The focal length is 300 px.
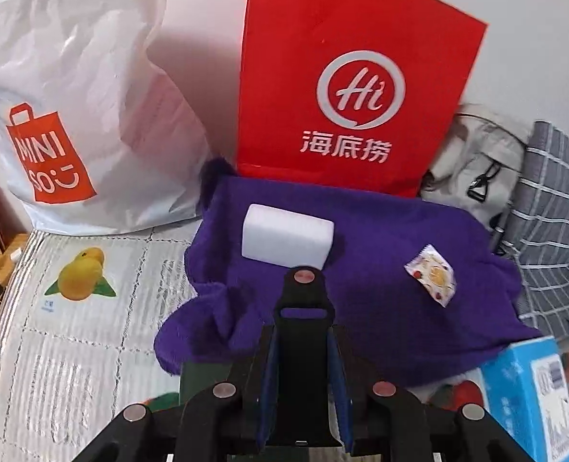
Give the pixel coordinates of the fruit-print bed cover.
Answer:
[81,338]

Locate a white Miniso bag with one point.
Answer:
[67, 108]

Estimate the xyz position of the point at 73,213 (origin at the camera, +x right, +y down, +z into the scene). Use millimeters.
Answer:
(-212, -23, 242)

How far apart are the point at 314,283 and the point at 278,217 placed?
0.444 ft

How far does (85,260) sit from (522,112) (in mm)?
687

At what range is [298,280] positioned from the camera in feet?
0.457

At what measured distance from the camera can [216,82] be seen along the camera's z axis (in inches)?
13.65

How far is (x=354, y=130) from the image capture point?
286 millimetres

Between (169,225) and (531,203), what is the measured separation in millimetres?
436

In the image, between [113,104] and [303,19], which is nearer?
[113,104]

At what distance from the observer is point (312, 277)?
0.140m

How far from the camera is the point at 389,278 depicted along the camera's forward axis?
300mm

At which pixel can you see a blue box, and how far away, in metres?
[533, 401], 0.158 metres

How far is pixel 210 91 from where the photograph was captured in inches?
13.97

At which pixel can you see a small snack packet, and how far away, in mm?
(432, 274), 297 mm

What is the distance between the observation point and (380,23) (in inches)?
7.97

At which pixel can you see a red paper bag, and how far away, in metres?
(355,89), 0.252 metres

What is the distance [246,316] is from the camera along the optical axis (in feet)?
0.809

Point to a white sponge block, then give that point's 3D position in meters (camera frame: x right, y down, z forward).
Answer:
(286,242), at (0.002, 0.011, 0.271)

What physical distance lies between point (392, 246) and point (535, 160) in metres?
0.222

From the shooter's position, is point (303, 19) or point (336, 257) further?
point (336, 257)

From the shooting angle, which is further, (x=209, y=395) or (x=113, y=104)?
(x=113, y=104)

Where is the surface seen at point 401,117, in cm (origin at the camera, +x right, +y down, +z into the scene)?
(11.8, -12.0, 27.2)
